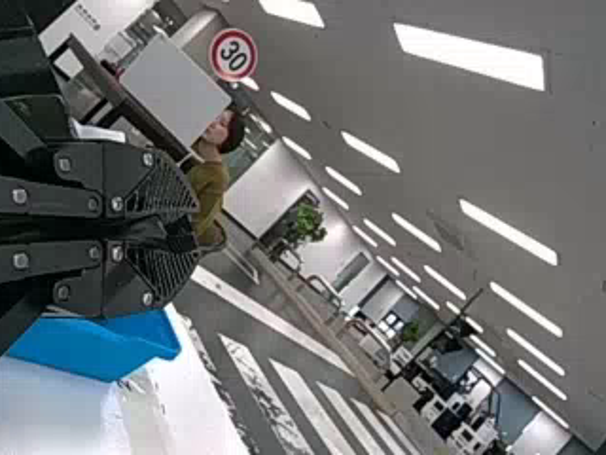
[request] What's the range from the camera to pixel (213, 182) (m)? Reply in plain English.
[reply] The distance from the camera to pixel (213, 182) is 2.01 metres.
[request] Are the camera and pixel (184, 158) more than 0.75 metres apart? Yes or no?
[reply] Yes
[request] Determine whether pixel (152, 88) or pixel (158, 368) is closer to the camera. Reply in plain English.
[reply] Pixel (152, 88) and pixel (158, 368) differ in depth, and the closer of them is pixel (158, 368).
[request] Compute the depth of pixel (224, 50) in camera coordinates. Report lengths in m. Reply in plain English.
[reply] From the viewpoint of this photo, pixel (224, 50) is 3.67 metres away.
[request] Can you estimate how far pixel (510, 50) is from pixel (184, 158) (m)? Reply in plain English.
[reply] Pixel (510, 50) lies at a distance from pixel (184, 158) of about 2.02 metres.
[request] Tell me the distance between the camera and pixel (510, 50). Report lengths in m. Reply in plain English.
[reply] The distance between the camera and pixel (510, 50) comes out to 2.35 metres.
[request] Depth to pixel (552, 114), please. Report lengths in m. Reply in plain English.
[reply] From the viewpoint of this photo, pixel (552, 114) is 2.55 metres away.
